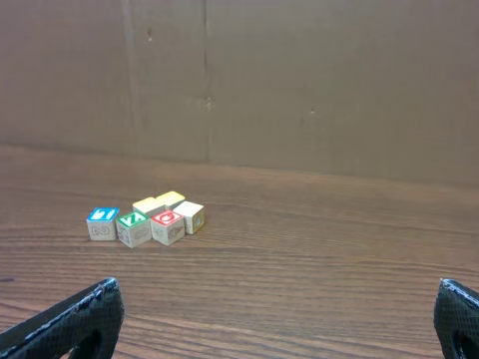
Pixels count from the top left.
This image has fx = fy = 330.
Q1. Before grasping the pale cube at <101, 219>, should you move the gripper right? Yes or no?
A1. No.

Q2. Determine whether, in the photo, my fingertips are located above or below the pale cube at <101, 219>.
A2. The fingertips appear below the pale cube at <101, 219> in the photo.

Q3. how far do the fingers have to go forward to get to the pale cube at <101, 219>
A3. Around 264 millimetres to go.

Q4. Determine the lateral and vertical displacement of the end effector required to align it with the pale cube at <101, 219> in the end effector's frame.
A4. The gripper should go 216 millimetres to the left and 139 millimetres down.

